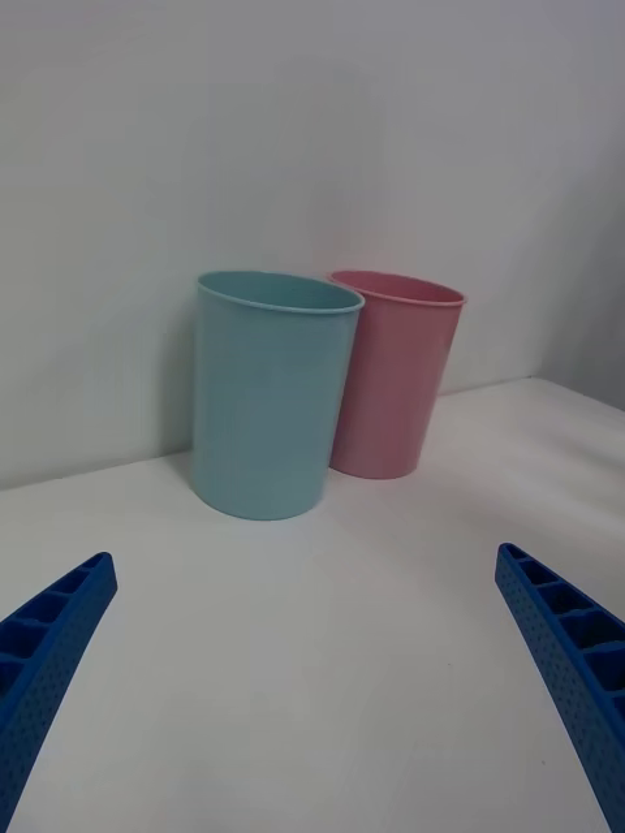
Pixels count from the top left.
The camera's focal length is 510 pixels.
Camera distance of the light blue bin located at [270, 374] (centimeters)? Close to 44.0 cm.
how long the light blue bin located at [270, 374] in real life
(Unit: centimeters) Roughly 26.3 cm at its longest.
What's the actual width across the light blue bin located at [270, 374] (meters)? It measures about 0.137 m.
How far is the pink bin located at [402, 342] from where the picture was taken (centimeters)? Roughly 53.7 cm from the viewpoint.
